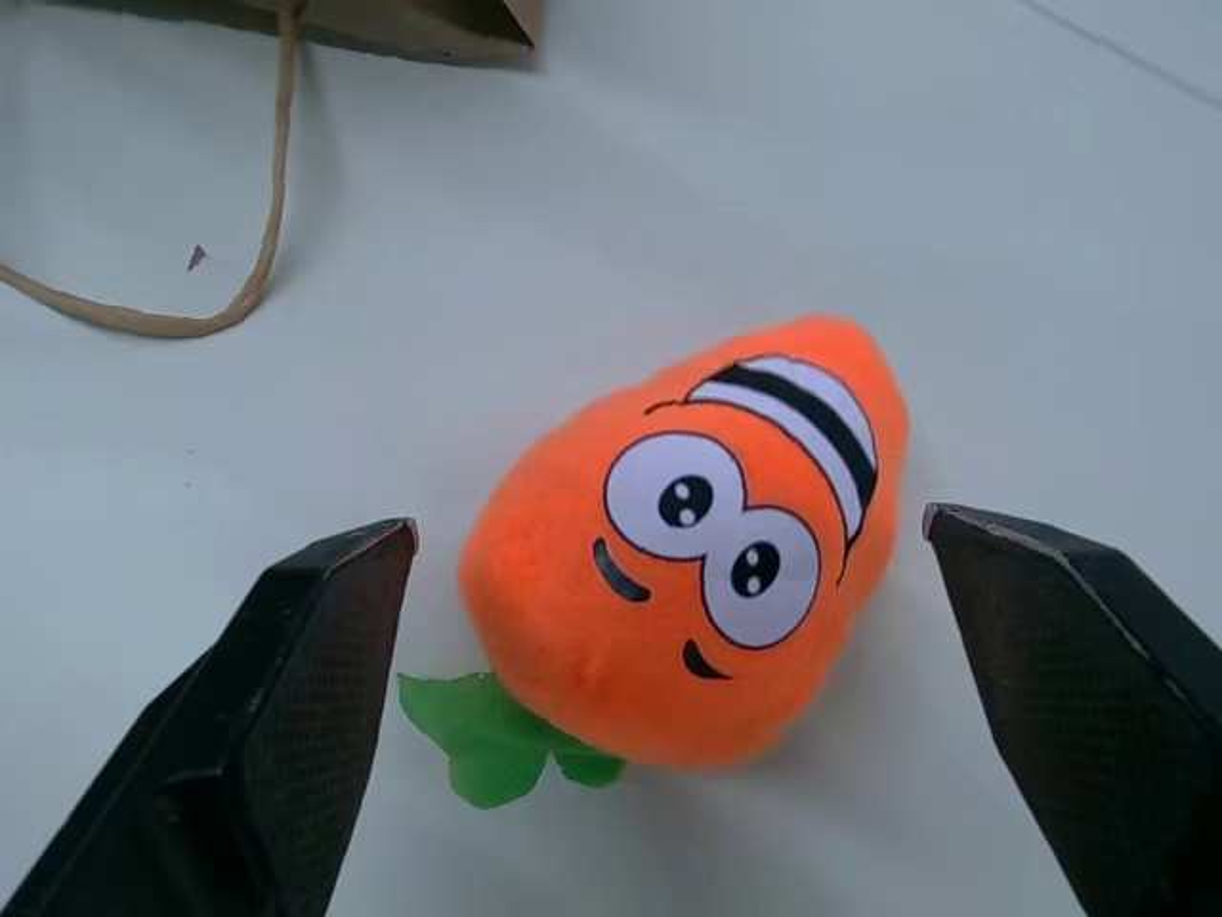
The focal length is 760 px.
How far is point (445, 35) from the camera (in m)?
0.204
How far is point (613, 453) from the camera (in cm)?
12.2
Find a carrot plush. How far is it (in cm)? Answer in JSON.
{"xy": [697, 547], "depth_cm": 11.4}
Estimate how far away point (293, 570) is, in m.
0.076
